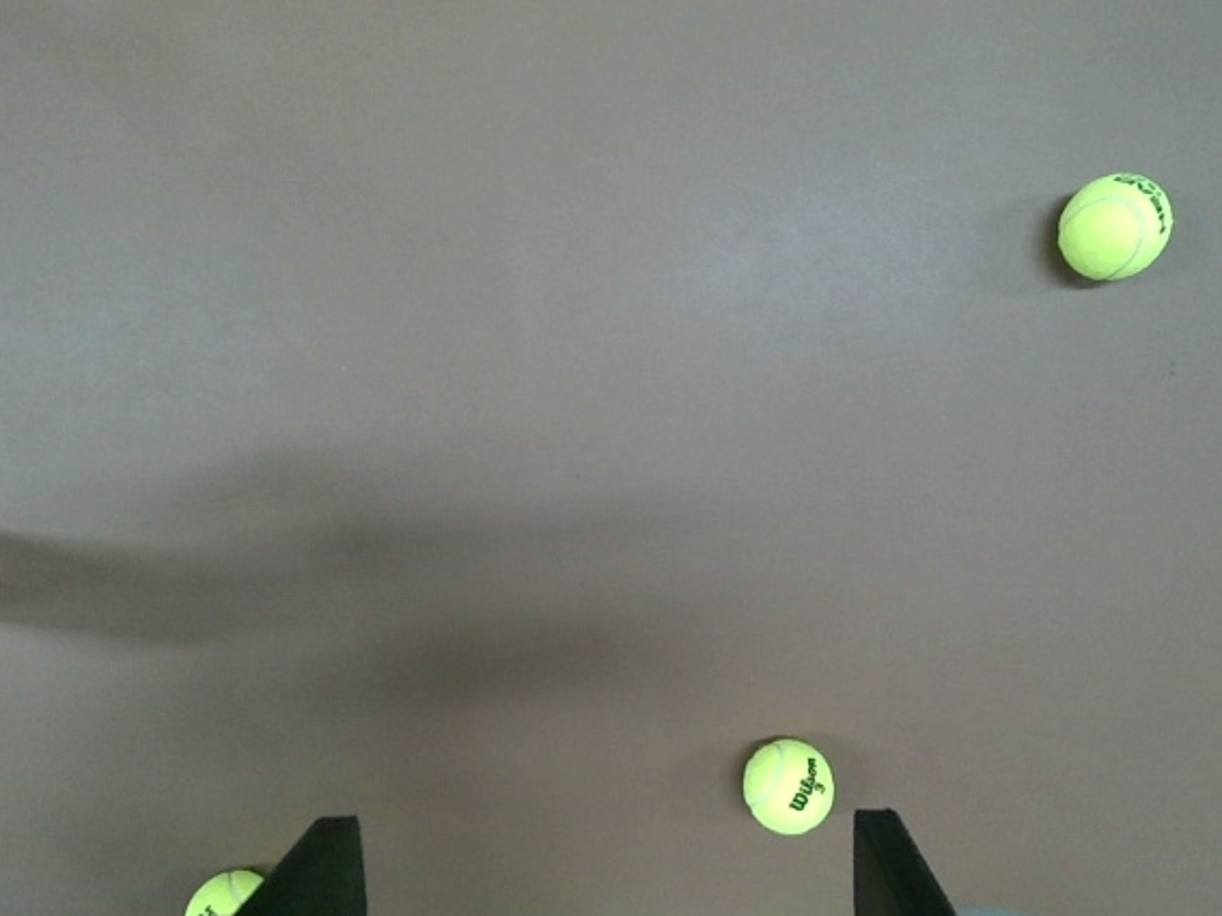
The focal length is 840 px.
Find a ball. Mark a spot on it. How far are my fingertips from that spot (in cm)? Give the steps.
Where the fingertips would meet: at (609, 824), depth ≈ 16.4 cm
Ball: at (1117, 220), depth ≈ 52.8 cm
Ahead = object depth − fingertip depth = 52.8 − 16.4 = 36.4 cm
Right of the fingertips ≈ 30.0 cm
Down from the fingertips ≈ -25.1 cm
Total distance = √(ahead² + right² + down²) = √(36.4² + 30.0² + (-25.1)²) = 53.4 cm
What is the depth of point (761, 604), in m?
0.643
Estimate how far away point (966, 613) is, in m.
0.638
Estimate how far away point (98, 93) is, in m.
0.587
